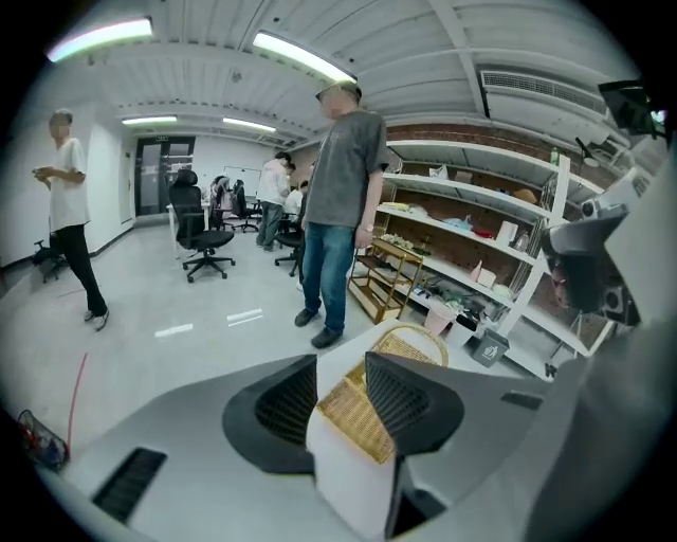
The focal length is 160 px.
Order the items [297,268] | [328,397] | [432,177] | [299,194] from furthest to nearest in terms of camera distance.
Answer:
[299,194]
[297,268]
[432,177]
[328,397]

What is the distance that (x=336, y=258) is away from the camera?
90.0 centimetres

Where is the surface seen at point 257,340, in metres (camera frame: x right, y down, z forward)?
(-0.620, 0.487, 1.024)

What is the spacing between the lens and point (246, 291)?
1.485 meters

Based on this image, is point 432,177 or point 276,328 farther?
point 432,177

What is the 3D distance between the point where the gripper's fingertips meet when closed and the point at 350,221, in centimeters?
80.3

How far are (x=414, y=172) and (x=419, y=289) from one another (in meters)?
1.706

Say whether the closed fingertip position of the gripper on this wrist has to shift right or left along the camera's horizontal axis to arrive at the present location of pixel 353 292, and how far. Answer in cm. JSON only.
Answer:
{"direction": "right", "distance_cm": 11.5}

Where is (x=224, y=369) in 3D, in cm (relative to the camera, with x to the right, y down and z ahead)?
(-72.0, 59.0, 74.8)

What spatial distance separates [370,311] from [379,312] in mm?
120

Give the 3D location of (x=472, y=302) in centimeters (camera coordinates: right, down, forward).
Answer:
(159.0, 35.5, 162.6)

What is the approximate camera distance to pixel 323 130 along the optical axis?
3274mm

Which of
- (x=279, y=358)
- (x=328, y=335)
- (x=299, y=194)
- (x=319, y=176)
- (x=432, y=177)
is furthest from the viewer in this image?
(x=299, y=194)

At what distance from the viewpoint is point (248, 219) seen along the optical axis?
12.967 feet

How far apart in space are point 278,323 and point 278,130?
14.990ft

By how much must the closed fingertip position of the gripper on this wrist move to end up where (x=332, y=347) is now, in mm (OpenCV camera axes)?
(-86, 512, 1029)

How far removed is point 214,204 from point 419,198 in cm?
316.6

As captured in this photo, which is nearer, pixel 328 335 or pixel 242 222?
pixel 328 335

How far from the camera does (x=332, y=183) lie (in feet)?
2.545

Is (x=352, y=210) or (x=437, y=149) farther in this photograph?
(x=437, y=149)

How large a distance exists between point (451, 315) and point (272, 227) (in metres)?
2.698

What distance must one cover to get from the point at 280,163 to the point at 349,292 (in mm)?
2314

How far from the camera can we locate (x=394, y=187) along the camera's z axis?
2263 millimetres

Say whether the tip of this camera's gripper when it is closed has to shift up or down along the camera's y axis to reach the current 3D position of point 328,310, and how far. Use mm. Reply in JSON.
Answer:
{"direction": "down", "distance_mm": 202}

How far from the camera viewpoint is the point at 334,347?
1.142 metres

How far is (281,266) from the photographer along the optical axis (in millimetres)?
2168

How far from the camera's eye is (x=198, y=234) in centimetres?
142.3
